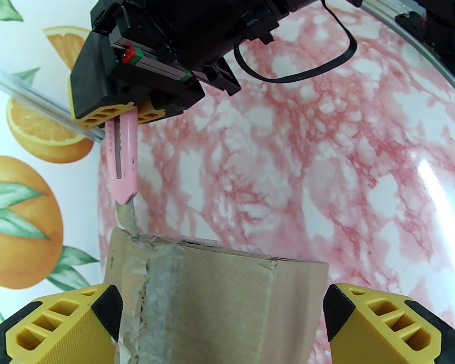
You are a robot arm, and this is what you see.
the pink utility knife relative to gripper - Left 2.0 in; up 1.4 in; forward 2.7 in
